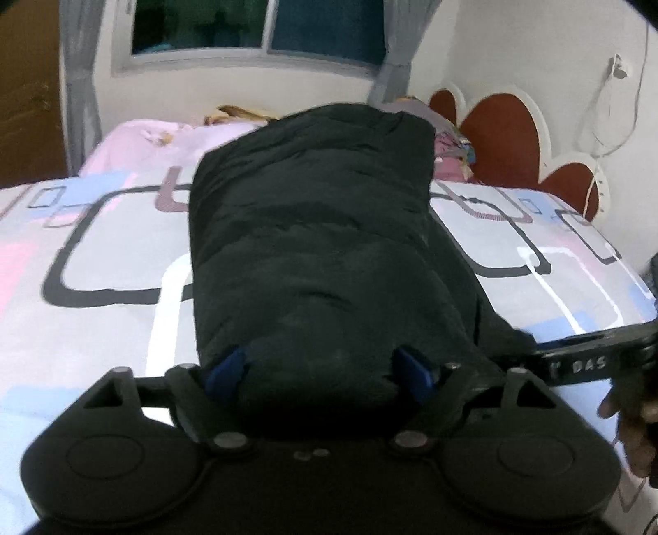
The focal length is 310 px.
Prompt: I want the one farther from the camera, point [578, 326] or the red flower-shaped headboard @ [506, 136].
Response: the red flower-shaped headboard @ [506, 136]

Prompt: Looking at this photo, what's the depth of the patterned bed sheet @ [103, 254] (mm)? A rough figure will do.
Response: 289 millimeters

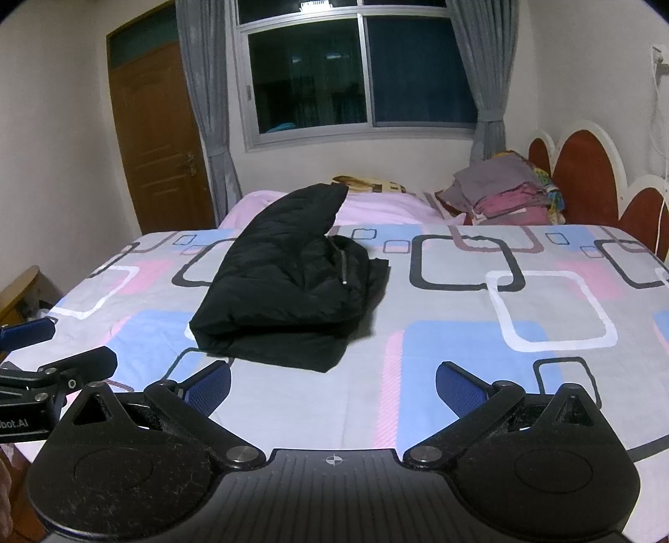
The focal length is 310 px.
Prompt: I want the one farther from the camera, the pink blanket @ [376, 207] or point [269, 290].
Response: the pink blanket @ [376, 207]

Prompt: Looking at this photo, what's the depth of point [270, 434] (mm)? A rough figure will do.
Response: 283 millimeters

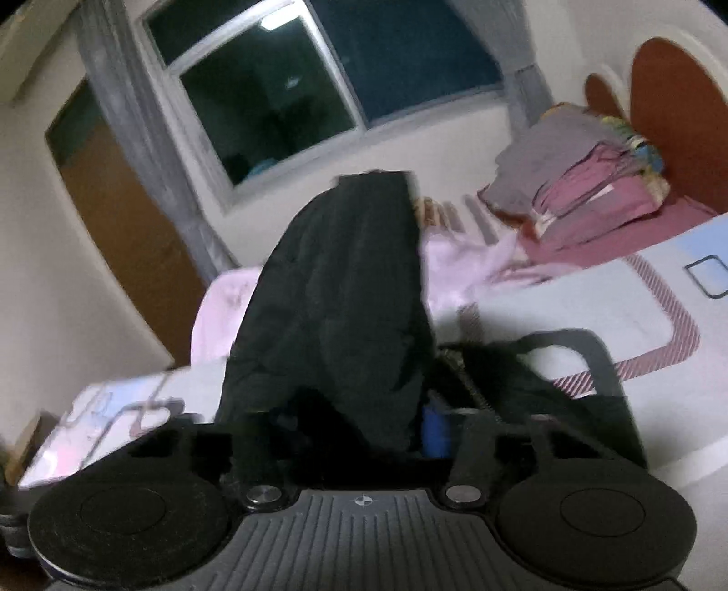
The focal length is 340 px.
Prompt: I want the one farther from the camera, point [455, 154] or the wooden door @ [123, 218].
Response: the wooden door @ [123, 218]

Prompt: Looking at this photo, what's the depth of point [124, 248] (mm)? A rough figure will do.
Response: 1854 millimeters

